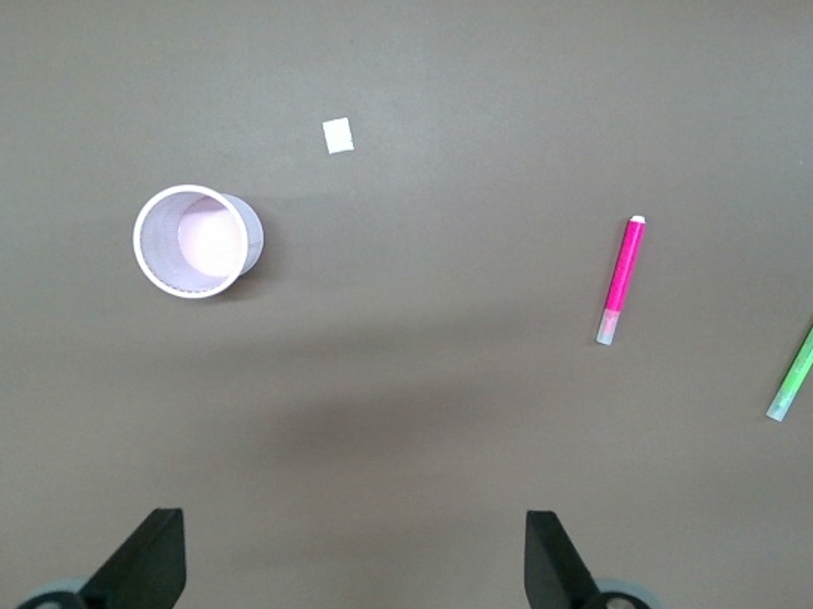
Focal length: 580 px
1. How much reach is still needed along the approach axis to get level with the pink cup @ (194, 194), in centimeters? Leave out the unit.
32.2
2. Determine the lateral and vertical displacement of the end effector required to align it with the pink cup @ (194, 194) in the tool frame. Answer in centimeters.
left 15.4 and up 12.6
